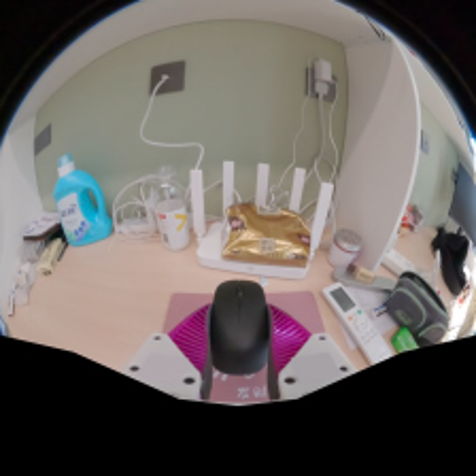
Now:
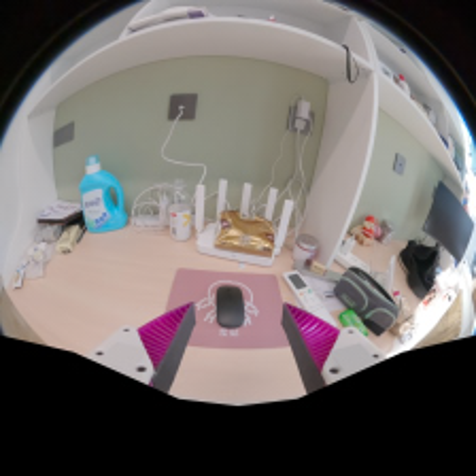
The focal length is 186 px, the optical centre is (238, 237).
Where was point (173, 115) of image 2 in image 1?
[153, 87]
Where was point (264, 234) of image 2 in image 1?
[295, 236]
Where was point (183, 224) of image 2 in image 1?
[177, 227]
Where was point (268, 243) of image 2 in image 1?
[302, 247]
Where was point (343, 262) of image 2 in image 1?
[388, 263]
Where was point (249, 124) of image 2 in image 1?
[256, 88]
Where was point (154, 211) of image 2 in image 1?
[141, 212]
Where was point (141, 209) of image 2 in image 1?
[124, 212]
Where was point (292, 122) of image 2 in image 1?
[311, 85]
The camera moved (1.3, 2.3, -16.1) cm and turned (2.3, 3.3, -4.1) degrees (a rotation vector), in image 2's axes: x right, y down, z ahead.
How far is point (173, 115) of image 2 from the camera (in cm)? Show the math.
In image 1: (153, 87)
Lens distortion: too large to triangulate
Depth by eye ≈ 46.5 cm
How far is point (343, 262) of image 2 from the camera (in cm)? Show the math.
In image 1: (388, 263)
Lens distortion: too large to triangulate
Depth by eye ≈ 53.9 cm
